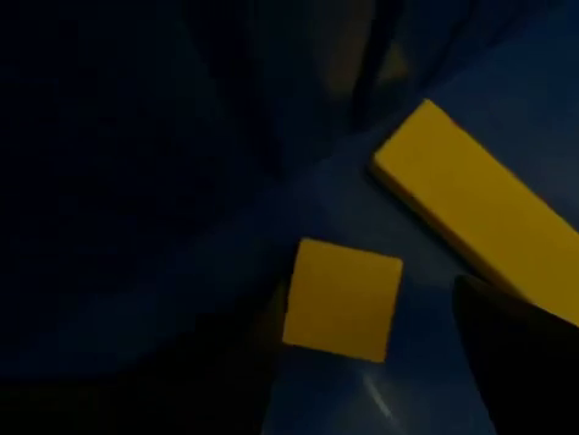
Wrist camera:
The long yellow block at (x=497, y=213) lies ahead of the gripper tips, along the gripper axis, by 23 millimetres.
Before approaching the small square yellow block at (x=342, y=299), the arm must first move 8 millimetres to the left and 1 millimetre down.
Compared with the jaws, the long yellow block at (x=497, y=213) is off to the right.
The small square yellow block at (x=342, y=299) is at a depth of 109 millimetres.
